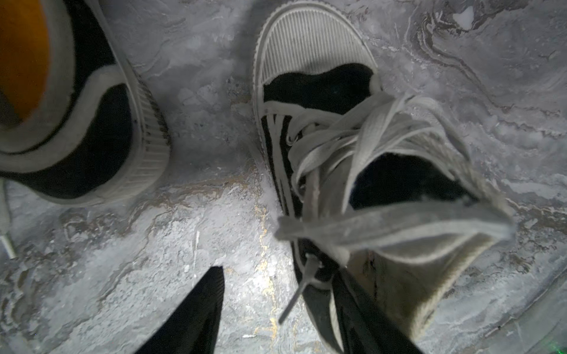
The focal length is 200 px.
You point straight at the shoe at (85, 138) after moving 8.7 centimeters left and 5.9 centimeters up.
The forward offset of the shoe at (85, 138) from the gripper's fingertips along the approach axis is 2.3 centimeters.
